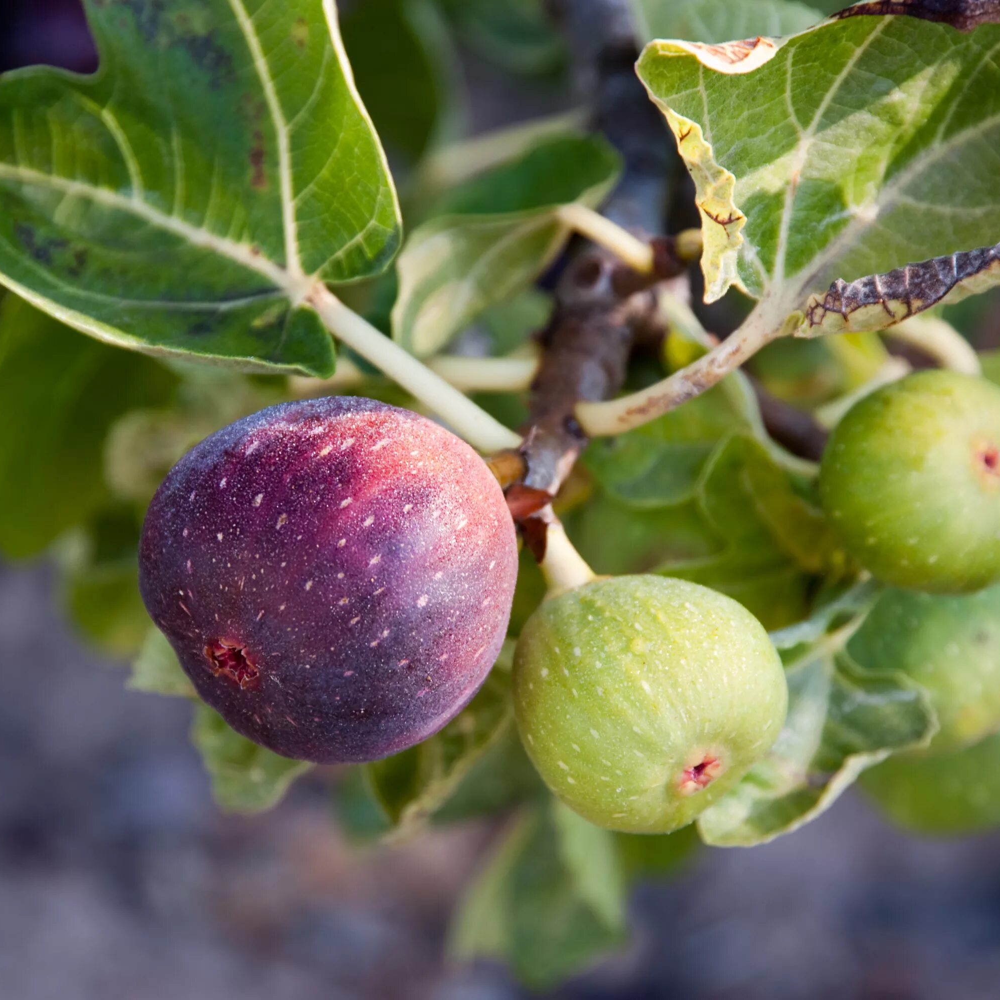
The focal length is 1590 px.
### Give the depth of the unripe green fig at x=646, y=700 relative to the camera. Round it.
20cm

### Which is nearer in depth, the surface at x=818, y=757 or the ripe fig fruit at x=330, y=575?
the ripe fig fruit at x=330, y=575

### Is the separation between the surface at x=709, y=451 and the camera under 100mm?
nope

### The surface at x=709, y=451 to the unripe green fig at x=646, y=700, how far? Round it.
7cm

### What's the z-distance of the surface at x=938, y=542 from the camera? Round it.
22cm

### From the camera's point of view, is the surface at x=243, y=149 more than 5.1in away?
yep

